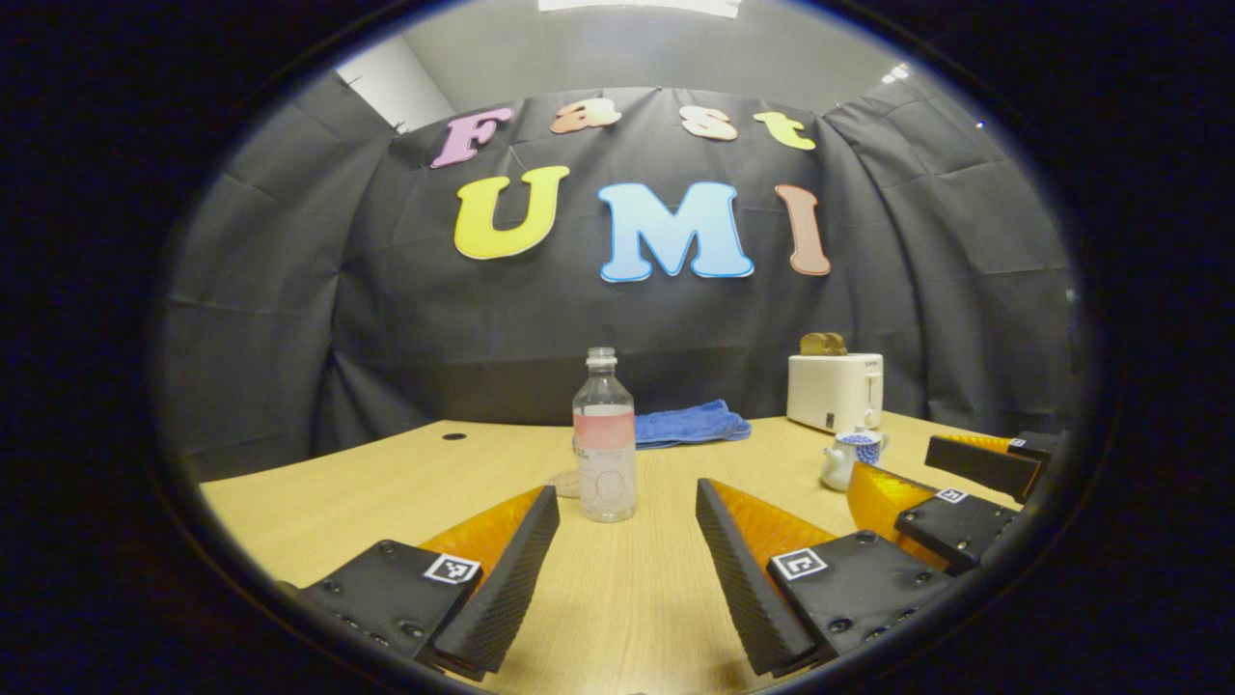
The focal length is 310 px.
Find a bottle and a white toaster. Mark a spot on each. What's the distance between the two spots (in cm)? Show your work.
Bottle: pixel (602, 406), depth ≈ 29.2 cm
White toaster: pixel (834, 382), depth ≈ 48.9 cm
Gap across the image ≈ 43.3 cm
Depth gap = 48.9 - 29.2 = 19.7 cm
Total distance = sqrt(gap across the image^2 + depth gap^2) = sqrt(43.3^2 + 19.7^2) = 47.6 cm
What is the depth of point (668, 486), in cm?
39.1
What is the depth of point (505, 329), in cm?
73.9
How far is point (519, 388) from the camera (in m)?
0.746
